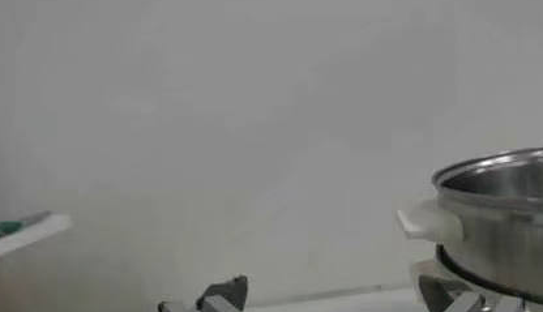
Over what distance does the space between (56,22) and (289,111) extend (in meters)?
0.40

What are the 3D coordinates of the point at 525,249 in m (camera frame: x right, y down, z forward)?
(0.172, 0.063, 0.273)

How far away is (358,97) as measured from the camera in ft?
2.20

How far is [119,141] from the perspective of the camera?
73.2 centimetres

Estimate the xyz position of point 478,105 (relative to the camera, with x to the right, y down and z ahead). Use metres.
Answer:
(0.320, -0.079, 0.645)

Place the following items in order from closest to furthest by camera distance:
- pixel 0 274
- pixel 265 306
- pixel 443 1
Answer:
pixel 443 1 → pixel 265 306 → pixel 0 274

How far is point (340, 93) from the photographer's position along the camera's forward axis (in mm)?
674

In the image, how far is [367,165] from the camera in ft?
2.22

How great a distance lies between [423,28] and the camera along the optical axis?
647 millimetres

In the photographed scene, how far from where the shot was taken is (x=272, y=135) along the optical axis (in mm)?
695

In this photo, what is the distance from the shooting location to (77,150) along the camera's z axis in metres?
0.74

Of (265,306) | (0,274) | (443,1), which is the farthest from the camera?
(0,274)

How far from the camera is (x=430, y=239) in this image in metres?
0.34

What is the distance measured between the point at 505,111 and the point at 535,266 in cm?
43.8

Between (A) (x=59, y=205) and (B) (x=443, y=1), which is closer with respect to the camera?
(B) (x=443, y=1)

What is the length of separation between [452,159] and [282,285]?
344 millimetres

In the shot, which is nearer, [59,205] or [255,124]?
[255,124]

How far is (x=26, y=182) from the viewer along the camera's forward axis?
759 millimetres

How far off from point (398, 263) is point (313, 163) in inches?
8.44

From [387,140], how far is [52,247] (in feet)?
1.95

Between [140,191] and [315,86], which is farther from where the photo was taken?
[140,191]

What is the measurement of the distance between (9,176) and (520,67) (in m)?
0.85

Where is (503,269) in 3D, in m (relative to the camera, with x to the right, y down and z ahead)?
(0.167, 0.081, 0.291)
